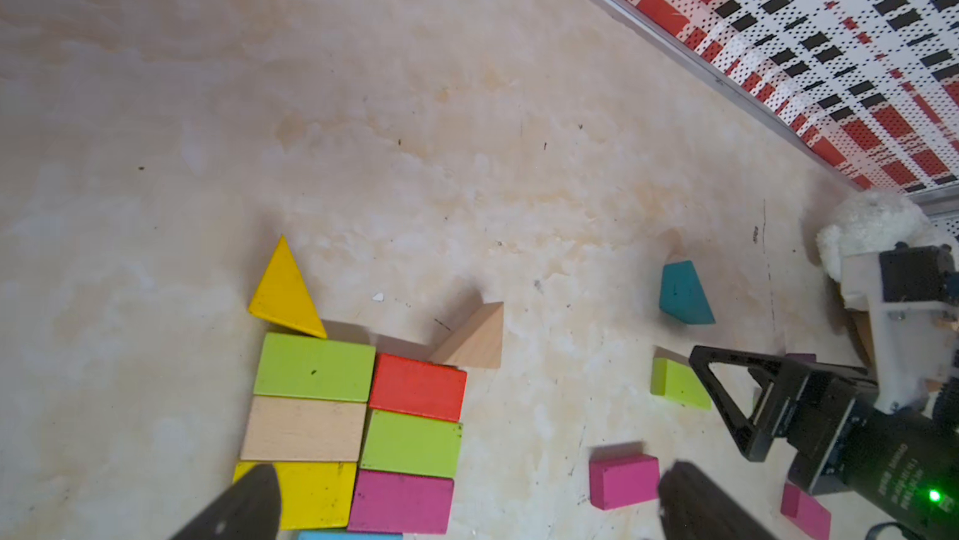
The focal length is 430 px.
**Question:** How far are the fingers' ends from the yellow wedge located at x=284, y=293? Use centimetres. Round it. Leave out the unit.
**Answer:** 16

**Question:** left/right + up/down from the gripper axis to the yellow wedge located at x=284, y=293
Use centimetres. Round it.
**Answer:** 10 to the left / 3 down

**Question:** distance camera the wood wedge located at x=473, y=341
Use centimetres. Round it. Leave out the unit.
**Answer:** 27

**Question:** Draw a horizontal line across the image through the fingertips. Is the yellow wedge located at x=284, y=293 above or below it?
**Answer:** above

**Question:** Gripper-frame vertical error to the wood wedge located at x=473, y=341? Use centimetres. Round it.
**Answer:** 8 down

